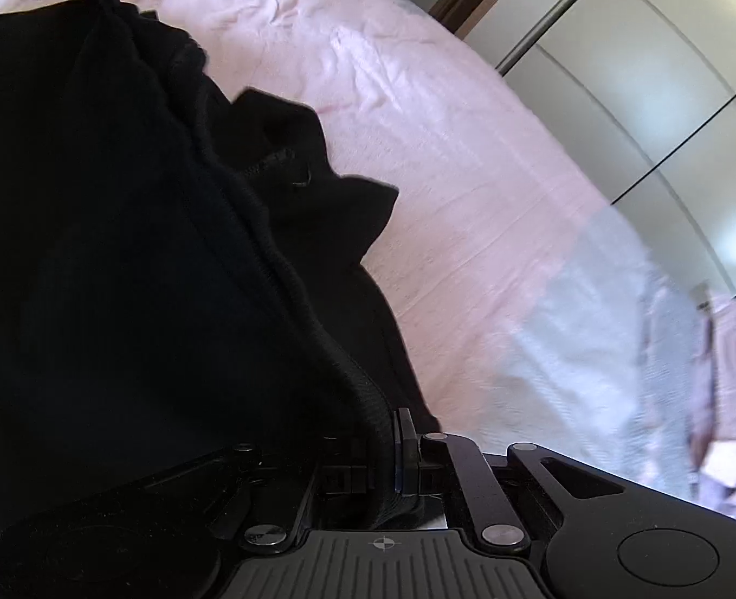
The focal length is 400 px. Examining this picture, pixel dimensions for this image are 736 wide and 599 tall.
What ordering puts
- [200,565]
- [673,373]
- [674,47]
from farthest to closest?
[674,47] > [673,373] > [200,565]

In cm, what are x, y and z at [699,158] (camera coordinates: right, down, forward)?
(155.3, -70.6, 136.5)

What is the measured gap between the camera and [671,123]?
54.87 inches

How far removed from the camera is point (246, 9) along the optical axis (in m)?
0.491

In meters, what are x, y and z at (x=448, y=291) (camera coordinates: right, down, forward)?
(0.071, -0.007, 0.356)

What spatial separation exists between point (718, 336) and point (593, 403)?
0.627 metres

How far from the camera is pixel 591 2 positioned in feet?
4.439

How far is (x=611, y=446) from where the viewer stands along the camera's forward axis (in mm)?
359

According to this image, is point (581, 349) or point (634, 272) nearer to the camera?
point (581, 349)

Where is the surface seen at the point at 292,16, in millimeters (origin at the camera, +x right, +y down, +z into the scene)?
(-133, -475, 554)

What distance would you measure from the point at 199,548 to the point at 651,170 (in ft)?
7.074

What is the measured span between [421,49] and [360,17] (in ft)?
0.524

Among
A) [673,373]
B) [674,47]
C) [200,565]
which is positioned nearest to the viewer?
[200,565]

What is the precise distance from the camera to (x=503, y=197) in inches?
21.88

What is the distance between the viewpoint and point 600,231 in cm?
78.2

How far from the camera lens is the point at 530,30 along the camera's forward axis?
159.7 cm

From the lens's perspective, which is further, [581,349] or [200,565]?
[581,349]

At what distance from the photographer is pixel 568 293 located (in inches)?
19.90

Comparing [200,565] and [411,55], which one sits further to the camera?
[411,55]

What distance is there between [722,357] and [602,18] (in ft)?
5.632

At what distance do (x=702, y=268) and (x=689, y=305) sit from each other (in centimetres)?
109.2

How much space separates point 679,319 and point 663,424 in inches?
17.92

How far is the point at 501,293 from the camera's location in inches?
16.28
